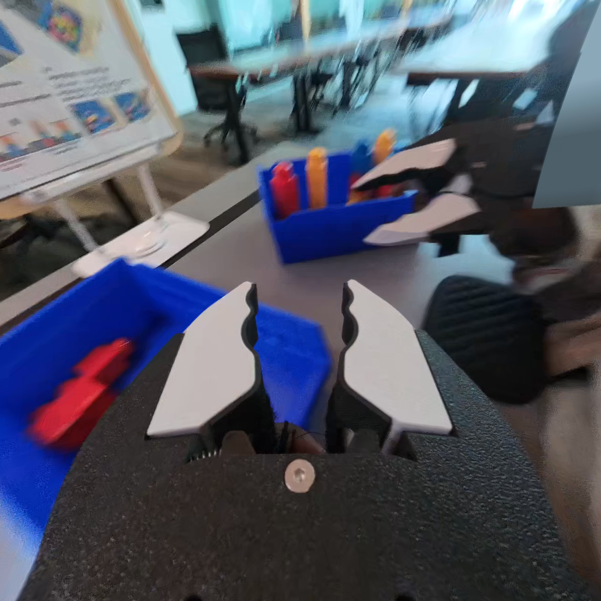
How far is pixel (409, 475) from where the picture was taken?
~49 mm.

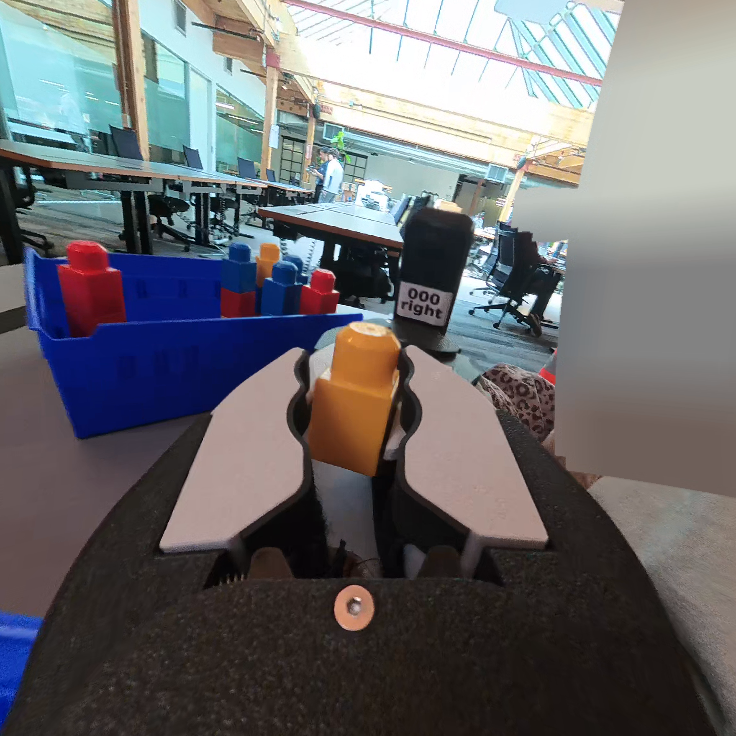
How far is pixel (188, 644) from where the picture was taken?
~45 mm.

